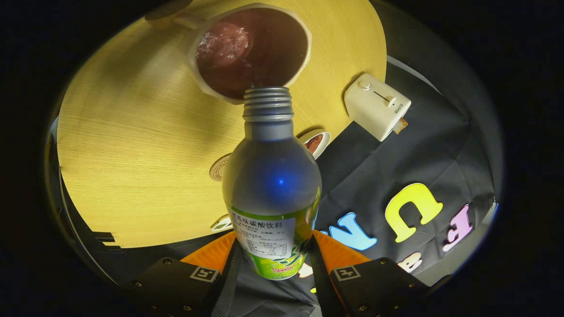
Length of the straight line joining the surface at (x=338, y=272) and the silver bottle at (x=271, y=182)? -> about 7.0 cm
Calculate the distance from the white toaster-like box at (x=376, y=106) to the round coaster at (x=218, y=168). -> about 44.8 cm
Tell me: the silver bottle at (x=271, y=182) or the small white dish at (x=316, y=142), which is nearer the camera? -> the silver bottle
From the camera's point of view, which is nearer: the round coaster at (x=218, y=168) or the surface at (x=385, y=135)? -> the round coaster at (x=218, y=168)
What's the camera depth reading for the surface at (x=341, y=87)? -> about 38.6 cm
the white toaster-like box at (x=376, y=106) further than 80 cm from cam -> no
